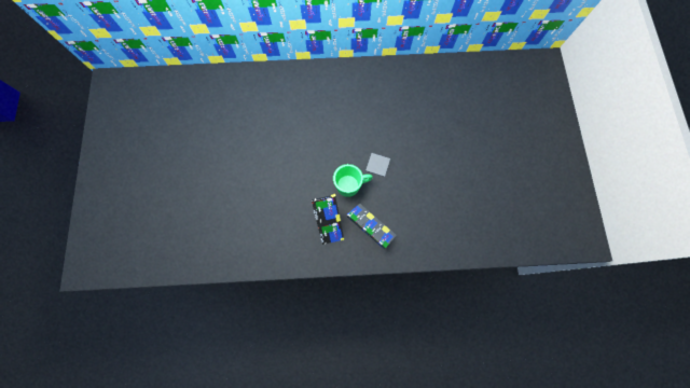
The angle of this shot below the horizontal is 75°.
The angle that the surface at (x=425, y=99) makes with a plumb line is 90°.
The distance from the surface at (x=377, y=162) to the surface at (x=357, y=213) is 19 centimetres.
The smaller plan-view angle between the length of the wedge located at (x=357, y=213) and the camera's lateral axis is 42°.
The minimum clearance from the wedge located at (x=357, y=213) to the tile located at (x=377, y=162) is 11 centimetres.
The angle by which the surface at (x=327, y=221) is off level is 51°.
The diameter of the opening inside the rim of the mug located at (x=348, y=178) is 8 centimetres.
